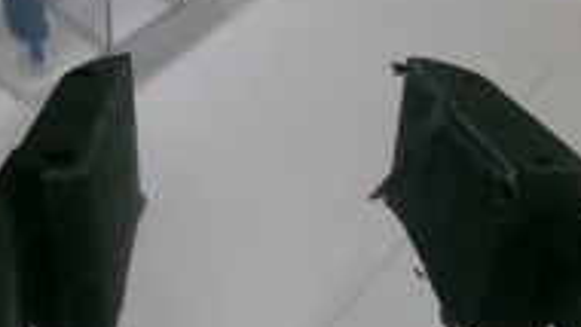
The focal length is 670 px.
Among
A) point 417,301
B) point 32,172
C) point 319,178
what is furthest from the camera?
point 319,178

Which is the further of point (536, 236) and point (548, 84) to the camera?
point (548, 84)

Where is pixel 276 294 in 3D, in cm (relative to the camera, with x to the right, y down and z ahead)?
(-0.5, 4.3, 21.9)

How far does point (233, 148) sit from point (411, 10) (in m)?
0.120

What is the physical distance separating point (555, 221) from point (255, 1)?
237 millimetres

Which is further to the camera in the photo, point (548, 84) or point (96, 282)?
point (548, 84)

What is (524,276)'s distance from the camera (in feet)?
0.289

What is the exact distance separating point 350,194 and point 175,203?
64 mm

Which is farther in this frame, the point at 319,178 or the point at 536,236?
the point at 319,178

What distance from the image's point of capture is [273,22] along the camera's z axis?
297mm

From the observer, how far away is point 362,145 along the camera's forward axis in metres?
0.263

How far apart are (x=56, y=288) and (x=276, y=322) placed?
0.450 feet

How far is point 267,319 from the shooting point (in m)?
0.213

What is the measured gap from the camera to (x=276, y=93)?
10.68 inches

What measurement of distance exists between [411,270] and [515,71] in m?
0.118

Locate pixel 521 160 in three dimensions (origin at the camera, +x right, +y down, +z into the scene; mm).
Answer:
(28, 0, 85)

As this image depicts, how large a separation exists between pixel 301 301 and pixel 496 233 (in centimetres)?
13.9

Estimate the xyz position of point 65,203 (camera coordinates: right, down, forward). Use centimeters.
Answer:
(-2.7, 0.5, 7.9)

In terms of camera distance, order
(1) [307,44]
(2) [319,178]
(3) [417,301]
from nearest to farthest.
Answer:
(3) [417,301] < (2) [319,178] < (1) [307,44]

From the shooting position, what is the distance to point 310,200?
0.243 m

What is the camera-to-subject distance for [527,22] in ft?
1.066

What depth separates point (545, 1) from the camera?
337 millimetres

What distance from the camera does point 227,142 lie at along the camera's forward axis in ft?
0.827
